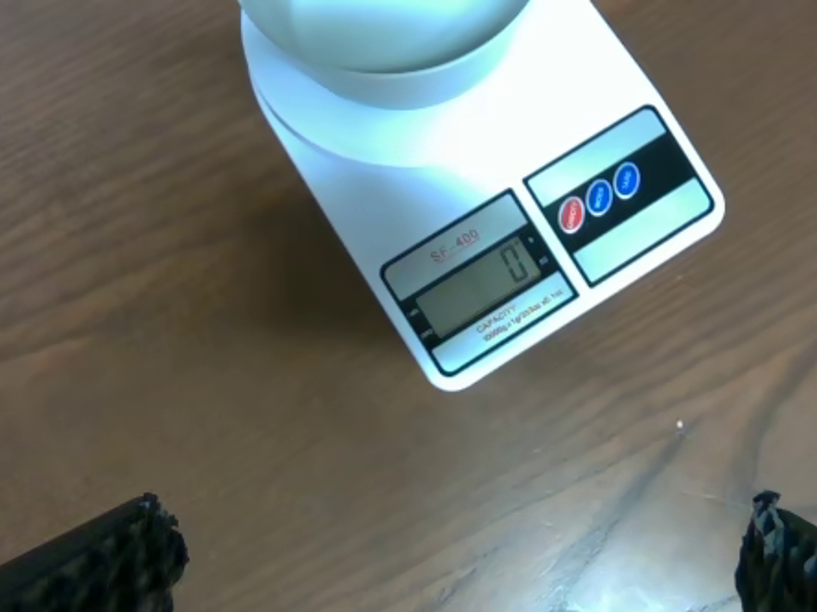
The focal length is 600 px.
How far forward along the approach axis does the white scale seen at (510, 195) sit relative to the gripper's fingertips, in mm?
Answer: 186 millimeters
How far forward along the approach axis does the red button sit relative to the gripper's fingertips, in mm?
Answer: 183 millimeters
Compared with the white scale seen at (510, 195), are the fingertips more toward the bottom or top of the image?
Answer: bottom
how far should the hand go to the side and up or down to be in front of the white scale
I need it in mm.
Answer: right 20 millimeters, then up 11 millimeters
